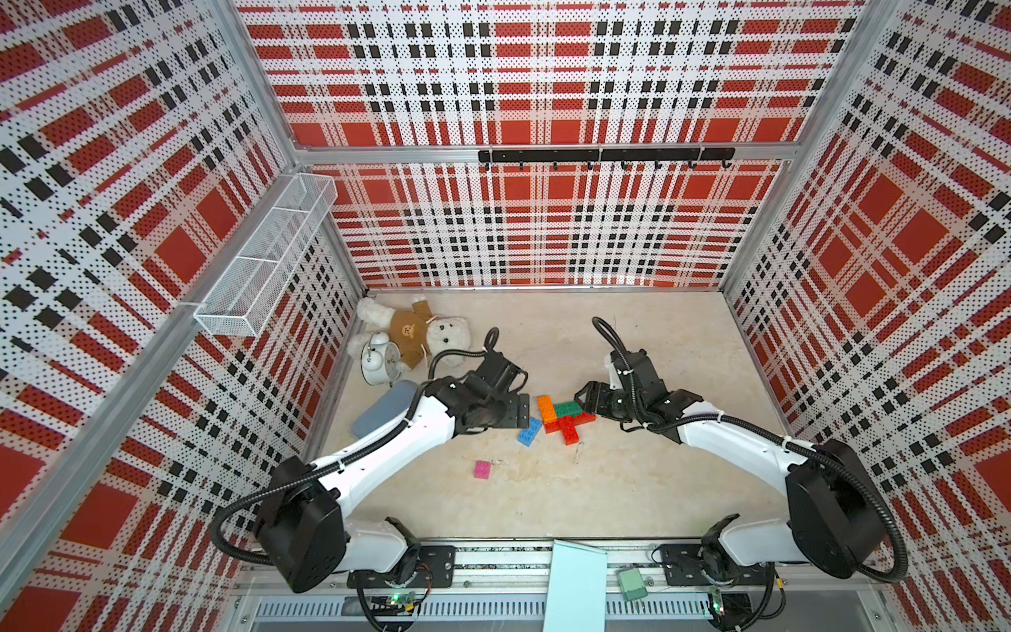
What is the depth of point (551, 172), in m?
0.980
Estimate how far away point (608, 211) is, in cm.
107.4
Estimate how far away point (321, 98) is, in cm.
83.2
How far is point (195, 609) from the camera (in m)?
0.649
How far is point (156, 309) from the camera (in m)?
0.590
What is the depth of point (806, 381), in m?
0.927
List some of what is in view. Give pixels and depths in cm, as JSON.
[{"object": "pink small lego brick", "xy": [482, 468], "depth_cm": 86.2}]
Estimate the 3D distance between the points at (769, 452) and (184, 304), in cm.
88.9
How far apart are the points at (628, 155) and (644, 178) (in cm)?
11.1
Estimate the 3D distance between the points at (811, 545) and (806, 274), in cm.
69.6
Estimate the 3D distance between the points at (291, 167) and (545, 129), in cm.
59.9
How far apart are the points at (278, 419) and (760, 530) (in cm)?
95.5
